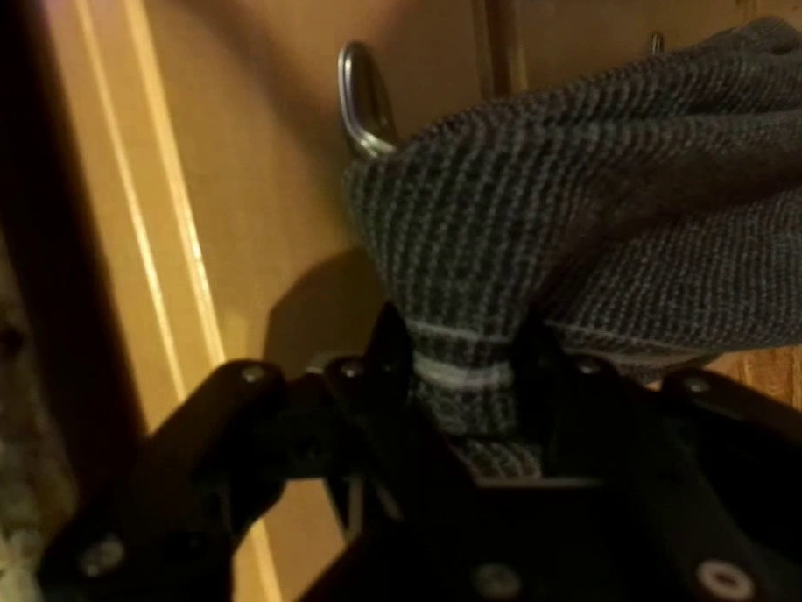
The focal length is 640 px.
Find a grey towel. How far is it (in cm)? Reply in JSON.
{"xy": [697, 250], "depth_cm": 18.6}
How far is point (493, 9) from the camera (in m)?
0.256
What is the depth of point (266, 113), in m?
0.162
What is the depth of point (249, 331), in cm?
15.6
